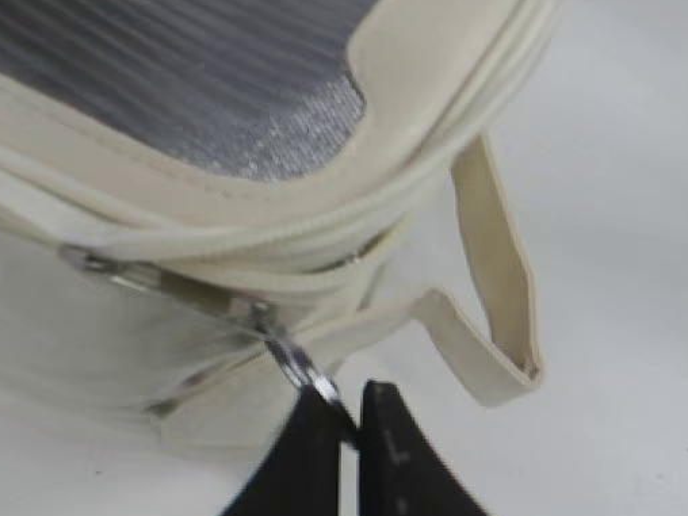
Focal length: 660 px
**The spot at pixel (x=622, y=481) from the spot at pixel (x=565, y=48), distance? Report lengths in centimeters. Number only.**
23.0

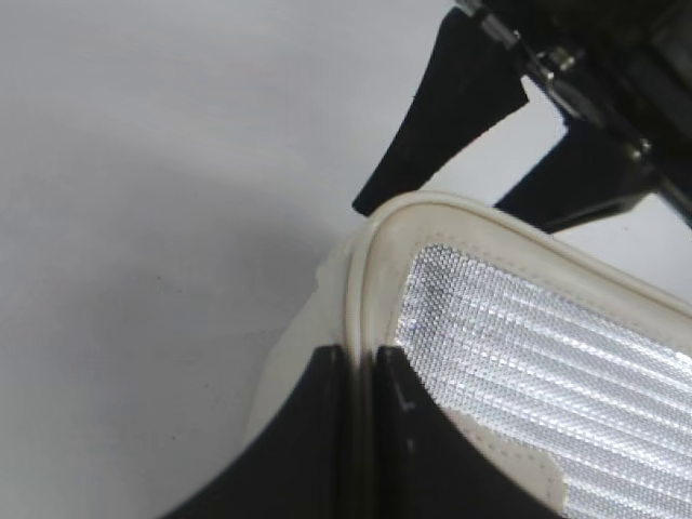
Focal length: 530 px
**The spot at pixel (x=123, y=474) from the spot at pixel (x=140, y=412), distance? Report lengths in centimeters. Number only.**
2.6

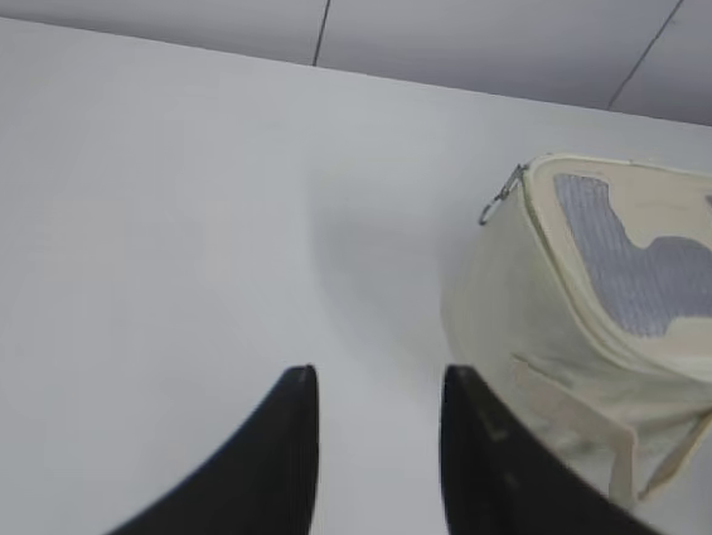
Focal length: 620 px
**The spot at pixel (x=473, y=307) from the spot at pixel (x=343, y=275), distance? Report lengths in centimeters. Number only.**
10.7

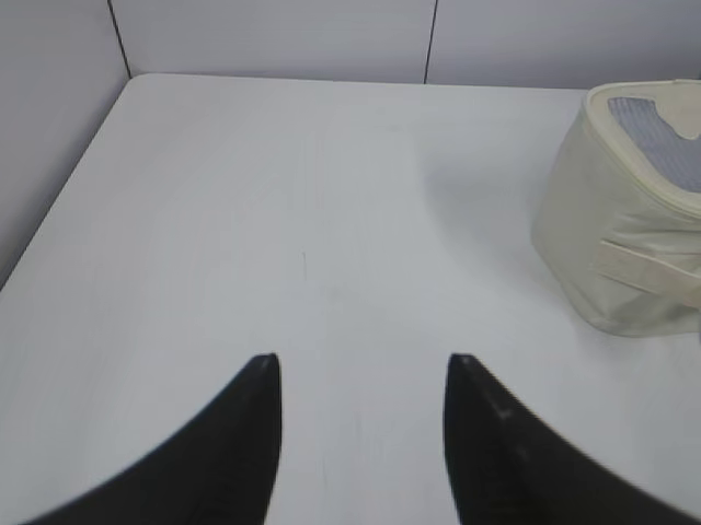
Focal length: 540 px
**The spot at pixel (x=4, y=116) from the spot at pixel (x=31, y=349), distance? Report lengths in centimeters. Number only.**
21.2

